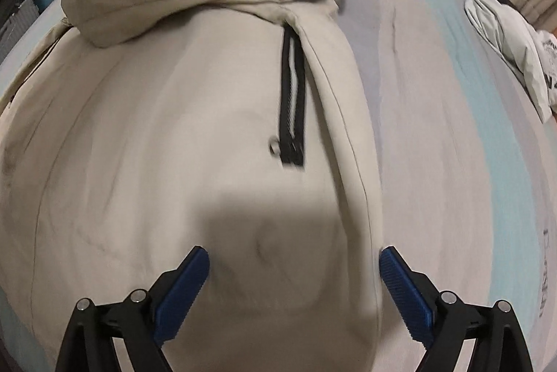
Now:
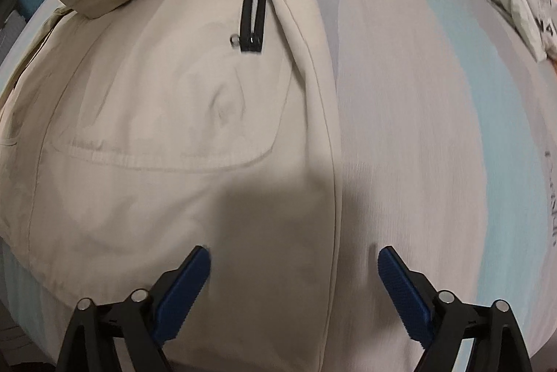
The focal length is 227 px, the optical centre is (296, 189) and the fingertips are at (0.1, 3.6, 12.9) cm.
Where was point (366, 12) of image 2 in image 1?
[405, 98]
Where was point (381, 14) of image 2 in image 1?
[419, 99]
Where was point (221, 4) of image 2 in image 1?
[255, 80]
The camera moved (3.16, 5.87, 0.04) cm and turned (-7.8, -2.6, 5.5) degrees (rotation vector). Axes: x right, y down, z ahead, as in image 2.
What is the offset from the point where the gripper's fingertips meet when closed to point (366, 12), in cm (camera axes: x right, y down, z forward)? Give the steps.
Same point in image 1: (405, 98)
Lens distortion: too large to triangulate
Depth by eye ≈ 15.6 cm
Right of the camera ≈ 6.6 cm
Down from the camera ≈ -16.4 cm
From the fingertips = (right, down, depth) − fingertips = (6.6, -16.4, 15.6) − (0.1, 3.6, 12.9) = (6.5, -20.0, 2.7) cm
Between the fingers? no
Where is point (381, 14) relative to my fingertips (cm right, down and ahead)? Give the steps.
Same point in image 1: (419, 99)
Lens distortion: too large to triangulate
Depth by eye ≈ 15.8 cm
Right of the camera ≈ 8.3 cm
Down from the camera ≈ -16.8 cm
From the fingertips = (right, down, depth) − fingertips = (8.3, -16.8, 15.8) − (0.1, 3.6, 12.9) = (8.2, -20.4, 2.9) cm
Between the fingers? no
